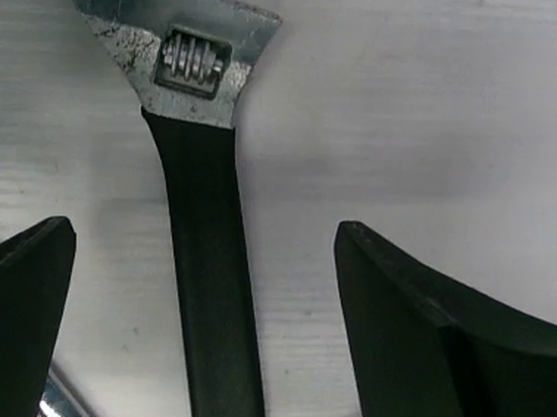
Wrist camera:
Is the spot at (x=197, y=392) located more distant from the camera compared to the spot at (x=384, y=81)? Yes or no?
yes
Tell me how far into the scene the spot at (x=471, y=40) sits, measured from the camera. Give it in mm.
about 149 mm
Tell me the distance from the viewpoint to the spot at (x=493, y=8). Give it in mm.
about 146 mm
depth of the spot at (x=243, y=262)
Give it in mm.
about 166 mm
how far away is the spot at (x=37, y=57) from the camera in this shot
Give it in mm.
about 137 mm
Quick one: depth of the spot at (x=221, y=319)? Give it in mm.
about 171 mm
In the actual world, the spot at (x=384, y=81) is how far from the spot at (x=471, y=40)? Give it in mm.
about 24 mm
